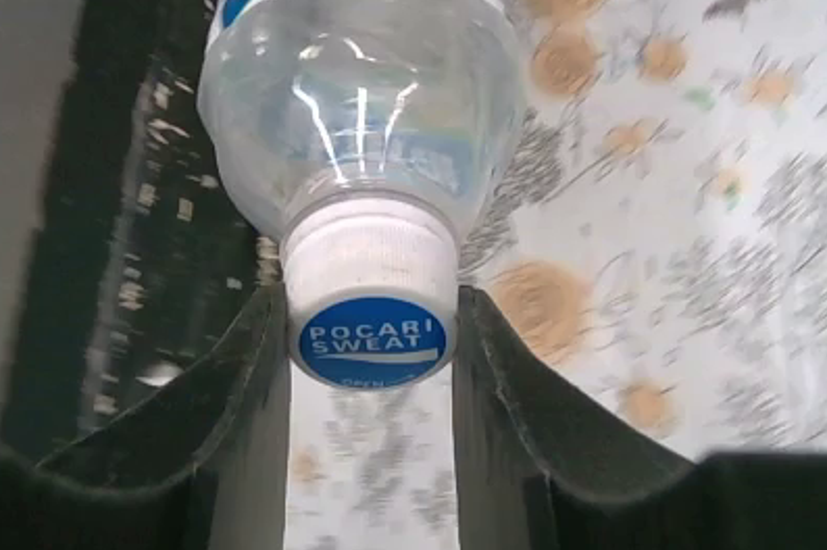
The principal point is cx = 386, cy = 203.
Operator: From the spot where the gripper fingertips meet, where is the bottle? I want three numbers in millimetres, along the camera axes x right, y down, z forward.
Robot: [-2, -41, 0]
